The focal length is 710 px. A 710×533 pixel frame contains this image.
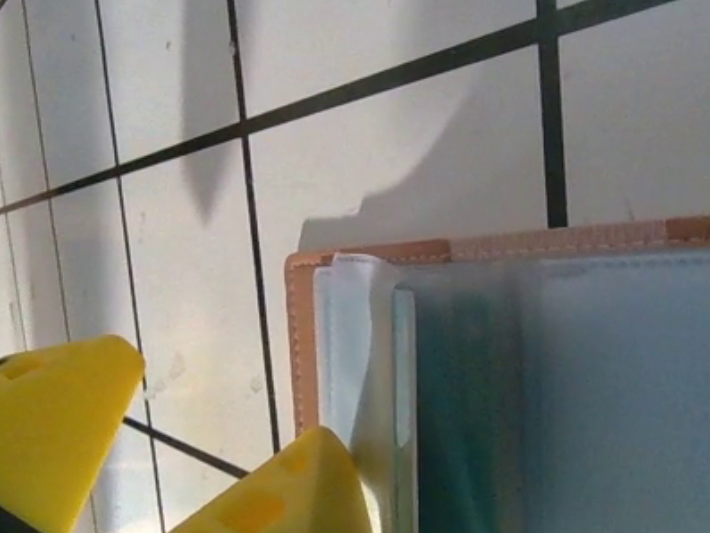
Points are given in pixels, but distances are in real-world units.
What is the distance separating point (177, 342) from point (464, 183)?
14.6 cm

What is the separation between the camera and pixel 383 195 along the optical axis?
146mm

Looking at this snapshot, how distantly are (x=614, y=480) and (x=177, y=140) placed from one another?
170 mm

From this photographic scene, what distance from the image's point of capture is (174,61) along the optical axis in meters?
0.221

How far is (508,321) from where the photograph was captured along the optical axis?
11.6cm

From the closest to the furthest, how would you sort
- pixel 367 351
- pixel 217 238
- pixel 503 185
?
pixel 503 185
pixel 367 351
pixel 217 238

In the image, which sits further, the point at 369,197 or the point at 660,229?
the point at 369,197

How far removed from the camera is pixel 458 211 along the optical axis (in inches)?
5.09

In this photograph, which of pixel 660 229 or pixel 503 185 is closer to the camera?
pixel 660 229

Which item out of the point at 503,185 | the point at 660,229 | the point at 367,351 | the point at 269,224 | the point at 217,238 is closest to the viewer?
the point at 660,229

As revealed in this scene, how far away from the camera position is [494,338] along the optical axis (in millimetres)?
119

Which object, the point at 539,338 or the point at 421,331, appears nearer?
the point at 539,338

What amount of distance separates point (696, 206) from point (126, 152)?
21.5 cm

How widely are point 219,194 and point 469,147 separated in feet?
0.326

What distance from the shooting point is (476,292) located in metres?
0.122

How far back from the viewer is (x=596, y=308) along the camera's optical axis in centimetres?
10.3

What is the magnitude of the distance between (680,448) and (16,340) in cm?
44.3

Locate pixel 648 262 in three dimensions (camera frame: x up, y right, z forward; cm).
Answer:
(0.1, 4.1, 9.5)

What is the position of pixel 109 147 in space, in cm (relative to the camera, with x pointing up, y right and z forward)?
(4.4, -9.2, 27.5)

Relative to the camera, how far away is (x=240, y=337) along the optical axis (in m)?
0.206

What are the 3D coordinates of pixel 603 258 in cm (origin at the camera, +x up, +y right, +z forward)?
(0.1, 3.6, 10.2)

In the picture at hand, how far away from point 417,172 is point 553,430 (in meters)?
0.056

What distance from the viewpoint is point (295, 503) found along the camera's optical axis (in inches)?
4.91
